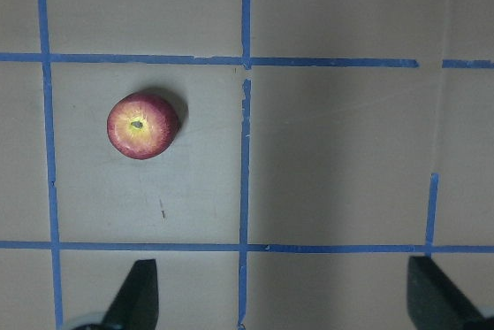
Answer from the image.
Q1. gripper aperture needed for the apple at (x=142, y=124)?
A1. Around 75 millimetres across.

